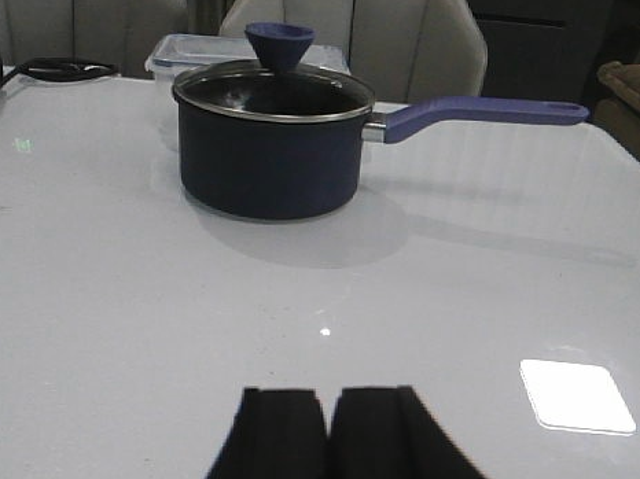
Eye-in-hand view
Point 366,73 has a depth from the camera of 52 inches.
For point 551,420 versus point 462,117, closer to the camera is point 551,420.
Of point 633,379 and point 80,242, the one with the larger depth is point 80,242.
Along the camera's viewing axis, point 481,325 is 18 inches out.
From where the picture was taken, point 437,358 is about 16 inches away.
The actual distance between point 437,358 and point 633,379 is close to 5 inches.
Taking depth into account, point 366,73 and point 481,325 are 37 inches apart.
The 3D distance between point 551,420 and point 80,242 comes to 14 inches.
